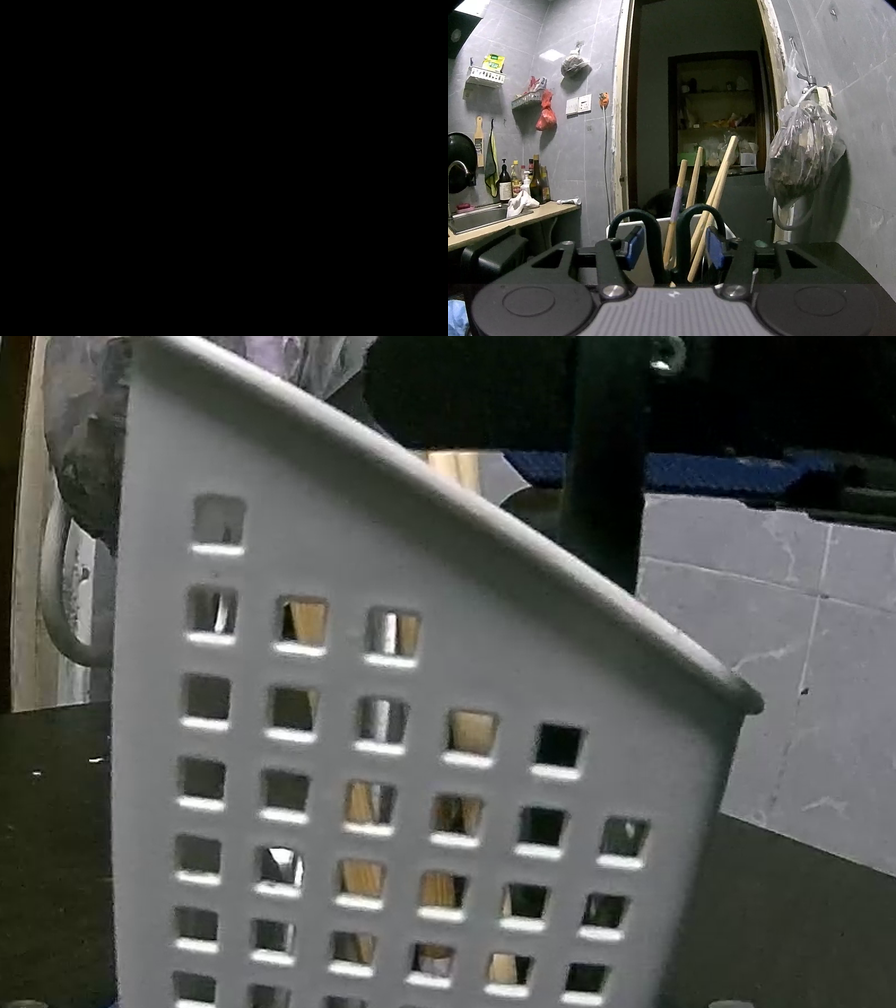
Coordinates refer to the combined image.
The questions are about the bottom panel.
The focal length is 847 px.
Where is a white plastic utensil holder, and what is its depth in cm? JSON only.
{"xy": [416, 778], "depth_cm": 9.4}
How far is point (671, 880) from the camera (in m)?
0.096
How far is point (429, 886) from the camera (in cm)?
10.2
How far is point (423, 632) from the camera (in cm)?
8.8
